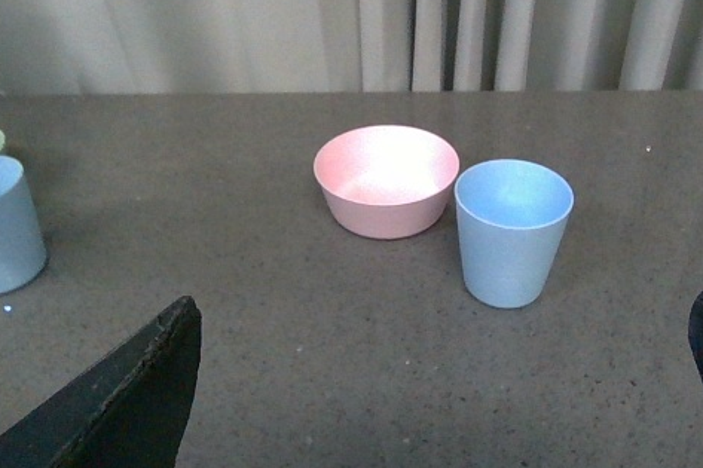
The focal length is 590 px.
To grasp the light blue plastic tumbler at (514, 204), the jaws have to slide right.
The straight-line distance between the gripper tips and the pink bowl at (385, 177) is 441 millimetres.
Along the tool axis, the light blue plastic tumbler at (514, 204) sits beyond the tool tip by 285 millimetres.
